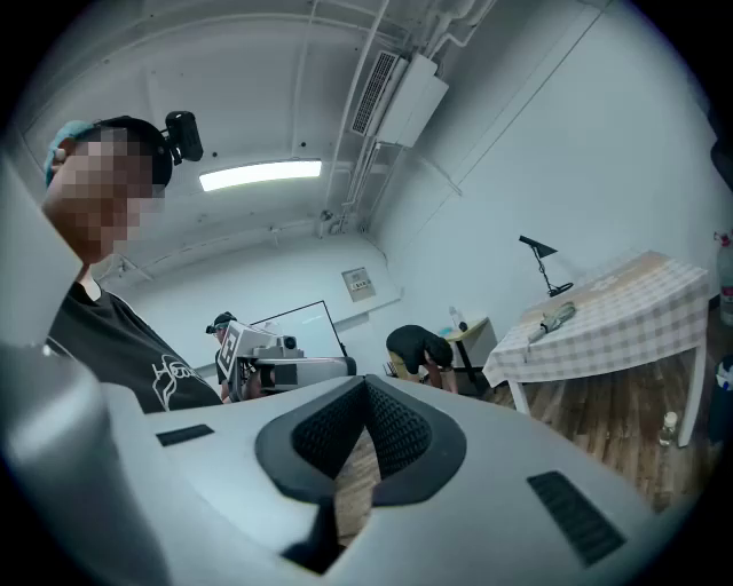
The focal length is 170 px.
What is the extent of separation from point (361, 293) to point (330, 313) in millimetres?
624

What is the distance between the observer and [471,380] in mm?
1761

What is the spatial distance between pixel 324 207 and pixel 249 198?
111.3cm

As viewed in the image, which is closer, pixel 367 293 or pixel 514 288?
pixel 514 288

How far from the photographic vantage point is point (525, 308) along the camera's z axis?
1351 millimetres

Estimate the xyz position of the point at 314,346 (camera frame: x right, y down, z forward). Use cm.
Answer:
(-60.0, 65.5, 193.6)

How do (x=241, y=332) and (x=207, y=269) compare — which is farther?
(x=207, y=269)

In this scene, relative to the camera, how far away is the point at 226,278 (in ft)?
7.473

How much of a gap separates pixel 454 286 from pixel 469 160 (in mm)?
1487

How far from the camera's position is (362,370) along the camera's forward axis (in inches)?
97.40

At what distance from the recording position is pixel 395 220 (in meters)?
2.724

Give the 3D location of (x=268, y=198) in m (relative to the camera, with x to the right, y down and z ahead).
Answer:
(-1.419, -1.348, 2.172)

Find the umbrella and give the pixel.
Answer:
(556, 317)

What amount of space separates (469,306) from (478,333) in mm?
373

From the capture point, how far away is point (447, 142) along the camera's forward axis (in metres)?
1.521

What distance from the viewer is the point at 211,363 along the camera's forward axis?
180.5 cm

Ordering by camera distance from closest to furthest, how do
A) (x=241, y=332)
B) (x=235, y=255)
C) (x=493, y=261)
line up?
(x=241, y=332) → (x=493, y=261) → (x=235, y=255)

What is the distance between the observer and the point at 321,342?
196.9cm
